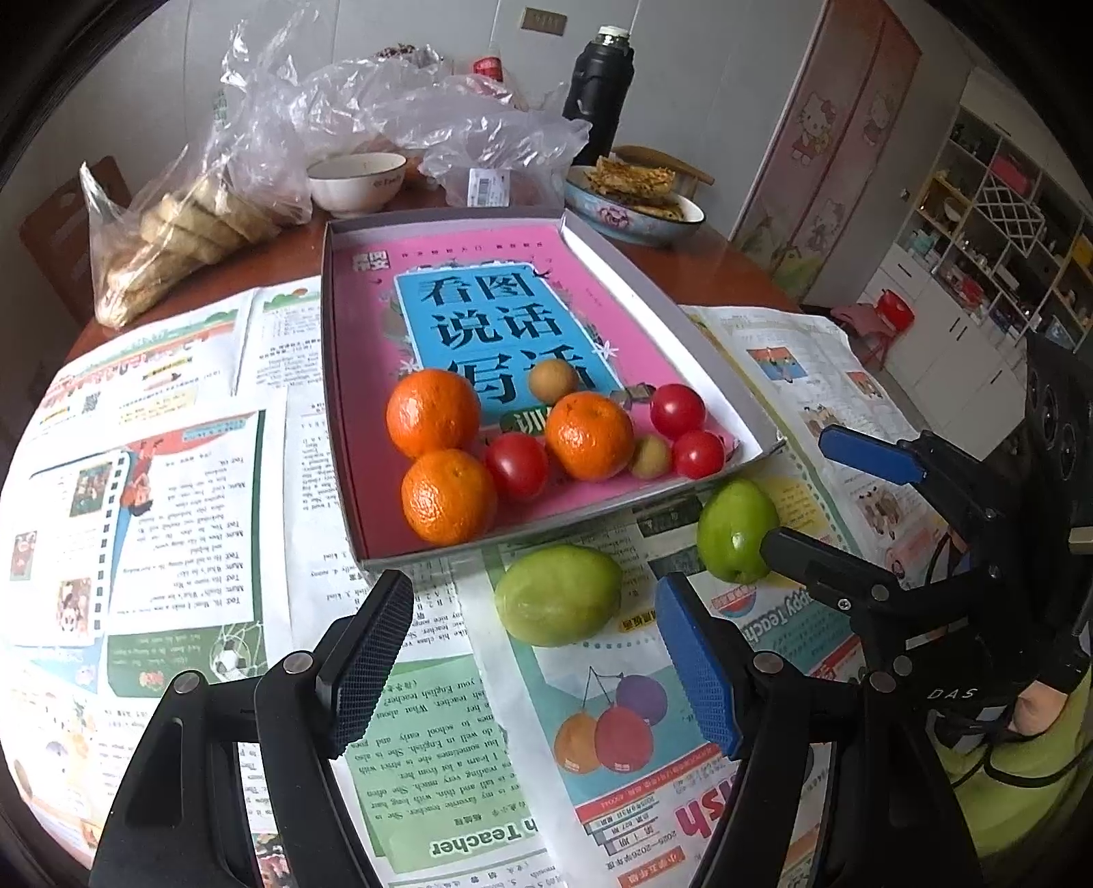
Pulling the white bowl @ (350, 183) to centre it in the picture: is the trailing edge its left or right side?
left
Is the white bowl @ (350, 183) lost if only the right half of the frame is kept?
yes
